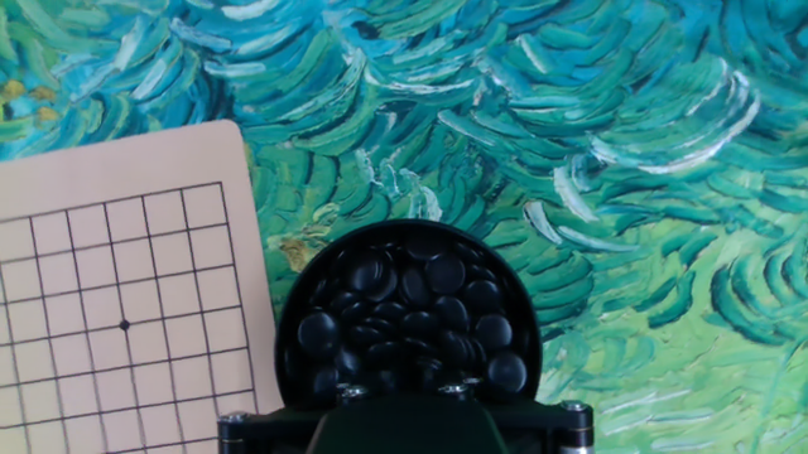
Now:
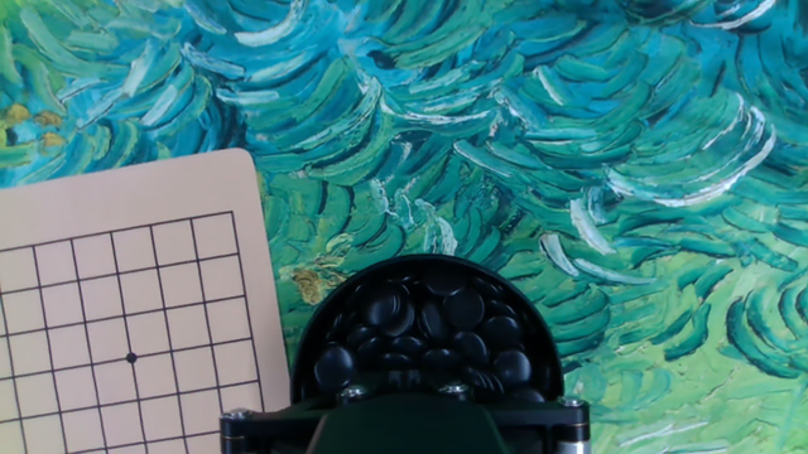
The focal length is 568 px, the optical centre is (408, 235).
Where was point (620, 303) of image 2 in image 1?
[603, 270]
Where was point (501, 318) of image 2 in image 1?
[482, 282]
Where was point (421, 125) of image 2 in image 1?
[405, 95]
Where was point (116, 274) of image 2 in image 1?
[110, 244]
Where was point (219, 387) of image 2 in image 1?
[209, 354]
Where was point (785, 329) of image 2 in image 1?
[771, 296]
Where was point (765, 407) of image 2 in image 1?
[749, 375]
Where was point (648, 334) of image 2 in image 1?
[631, 302]
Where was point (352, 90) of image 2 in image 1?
[337, 61]
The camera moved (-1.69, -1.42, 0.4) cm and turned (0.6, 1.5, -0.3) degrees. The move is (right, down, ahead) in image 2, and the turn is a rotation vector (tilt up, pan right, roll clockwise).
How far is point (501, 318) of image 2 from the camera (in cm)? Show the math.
In image 1: (482, 282)
Lens distortion: small
With the camera's turn undone = (482, 282) rotated by (-0.6, -1.5, 0.3) degrees = (467, 288)
Disparity in x = 467 - 501 = -34 px
Pixels from centre = 467 - 408 = 59 px
Depth = (focal length · move right - pixels from centre · move ahead) / disparity = (568 · (-1.69) - 59 · 0.4) / (-34) = (-959.92 - 23.6) / (-34) = -983.52 / (-34) = 28.9 cm
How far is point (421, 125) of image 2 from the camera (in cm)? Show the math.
In image 1: (405, 95)
Lens distortion: small
With the camera's turn undone = (405, 95) rotated by (-0.6, -1.5, 0.3) degrees = (391, 101)
Disparity in x = 391 - 421 = -30 px
Pixels from centre = 391 - 408 = -17 px
Depth = (focal length · move right - pixels from centre · move ahead) / disparity = (568 · (-1.69) - (-17) · 0.4) / (-30) = (-959.92 - (-6.8)) / (-30) = -953.12 / (-30) = 31.8 cm
